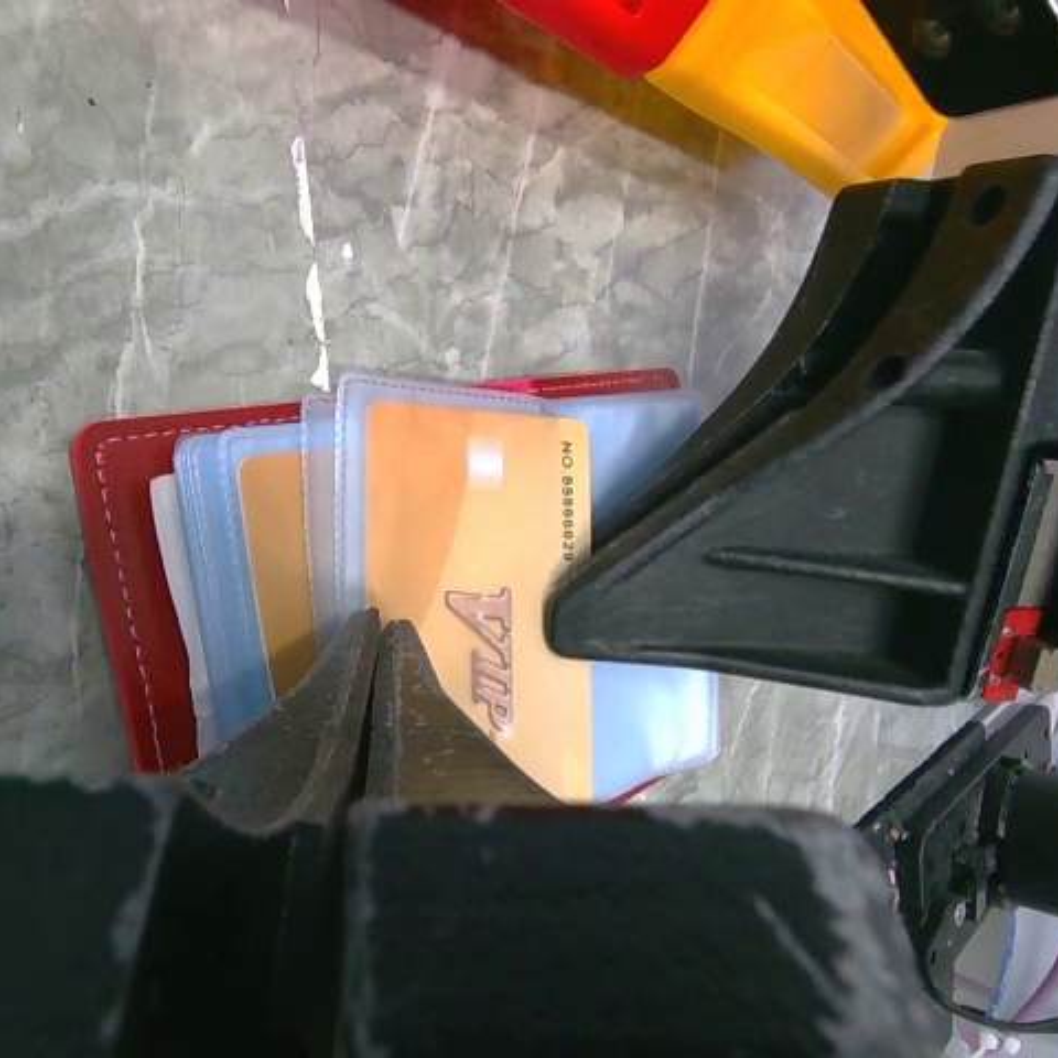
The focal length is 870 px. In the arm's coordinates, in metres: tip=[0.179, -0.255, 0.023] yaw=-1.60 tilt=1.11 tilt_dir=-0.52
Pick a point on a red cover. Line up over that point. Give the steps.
Red cover: pixel (117, 452)
Where the gripper would land: (334, 632)
Offset right in the picture ≈ -0.042 m
Offset up in the picture ≈ 0.029 m
Picture right, in the arm's axes = (cos(yaw), sin(yaw)) = (cos(-1.60), sin(-1.60)) = (-0.029, -1.000)
Picture up, in the arm's axes = (-sin(yaw), cos(yaw)) = (1.000, -0.029)
Move = offset right * picture right + offset up * picture up = -0.042 * (-0.029, -1.000) + 0.029 * (1.000, -0.029) = (0.030, 0.041) m
New position = tip + move = (0.179, -0.255) + (0.030, 0.041) = (0.209, -0.214) m
Length of the move = sqrt(0.030^2 + 0.041^2) = 0.051 m
Lined up before moving (within 0.02 m)? 0.051 >= 0.02, so no
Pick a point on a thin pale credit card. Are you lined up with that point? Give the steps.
Thin pale credit card: pixel (474, 494)
Where the gripper would land: (334, 632)
Offset right in the picture ≈ 0.022 m
Offset up in the picture ≈ 0.026 m
Picture right, in the arm's axes = (cos(yaw), sin(yaw)) = (cos(-1.60), sin(-1.60)) = (-0.029, -1.000)
Picture up, in the arm's axes = (-sin(yaw), cos(yaw)) = (1.000, -0.029)
Move = offset right * picture right + offset up * picture up = 0.022 * (-0.029, -1.000) + 0.026 * (1.000, -0.029) = (0.025, -0.023) m
New position = tip + move = (0.179, -0.255) + (0.025, -0.023) = (0.204, -0.278) m
Length of the move = sqrt(0.025^2 + (-0.023)^2) = 0.034 m
Lined up (within 0.02 m)? 0.034 >= 0.02, so no
